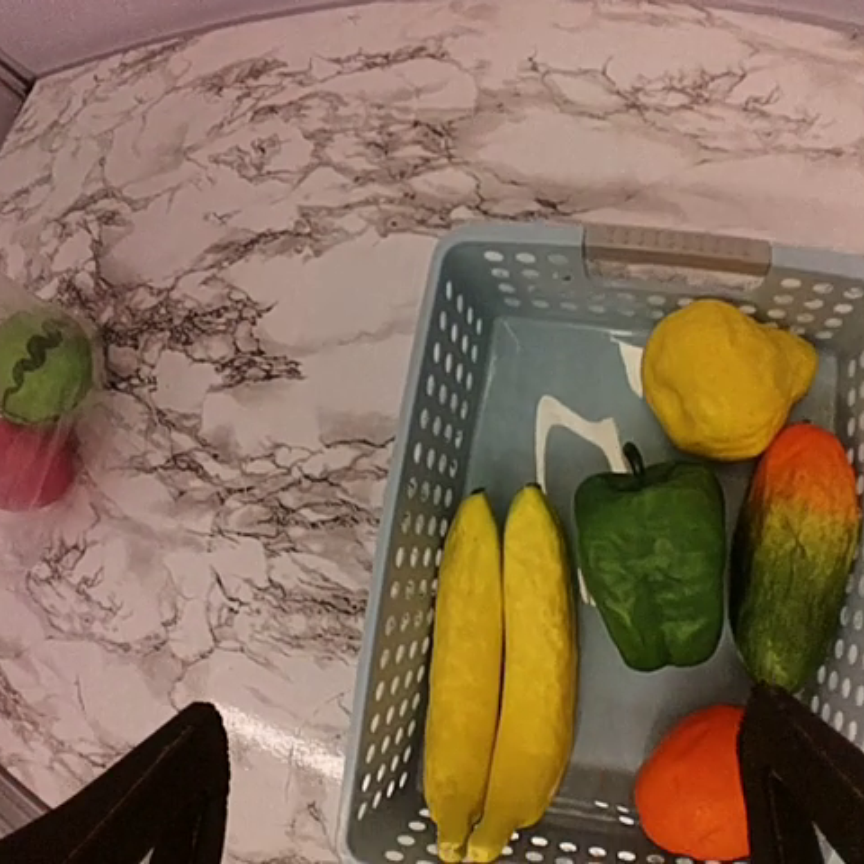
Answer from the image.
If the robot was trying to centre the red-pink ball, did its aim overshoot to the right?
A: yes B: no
A
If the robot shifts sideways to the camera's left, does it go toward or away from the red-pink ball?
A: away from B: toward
B
